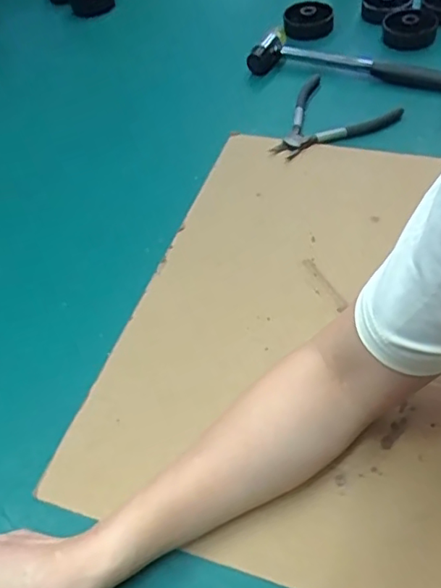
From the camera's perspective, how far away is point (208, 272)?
1.716ft

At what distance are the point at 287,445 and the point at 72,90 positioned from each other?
580 millimetres

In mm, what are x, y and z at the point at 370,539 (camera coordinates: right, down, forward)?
(99, 162, 353)

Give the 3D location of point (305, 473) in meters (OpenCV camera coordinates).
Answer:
(0.058, 0.122, 0.366)

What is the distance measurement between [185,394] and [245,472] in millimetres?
109

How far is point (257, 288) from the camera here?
0.496 meters

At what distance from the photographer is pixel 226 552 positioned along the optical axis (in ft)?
1.184

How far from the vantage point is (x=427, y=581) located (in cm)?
33.4

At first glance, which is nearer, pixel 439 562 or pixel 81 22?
pixel 439 562

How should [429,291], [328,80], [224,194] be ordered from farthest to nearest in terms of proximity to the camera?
[328,80] > [224,194] > [429,291]

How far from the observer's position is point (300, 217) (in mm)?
541

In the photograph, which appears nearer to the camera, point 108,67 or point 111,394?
point 111,394

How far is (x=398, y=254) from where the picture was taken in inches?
12.58

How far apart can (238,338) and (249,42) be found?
685 millimetres

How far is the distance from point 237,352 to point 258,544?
156mm

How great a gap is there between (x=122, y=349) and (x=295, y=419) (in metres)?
0.179

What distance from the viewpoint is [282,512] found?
1.228 feet

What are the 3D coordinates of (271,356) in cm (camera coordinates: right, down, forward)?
(4.2, 5.2, 45.5)

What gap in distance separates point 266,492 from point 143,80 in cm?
67.0

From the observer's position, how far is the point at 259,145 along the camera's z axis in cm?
60.3

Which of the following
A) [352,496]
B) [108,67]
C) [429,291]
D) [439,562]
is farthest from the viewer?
[108,67]

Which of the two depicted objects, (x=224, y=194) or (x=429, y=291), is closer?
(x=429, y=291)

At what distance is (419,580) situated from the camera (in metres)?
0.335
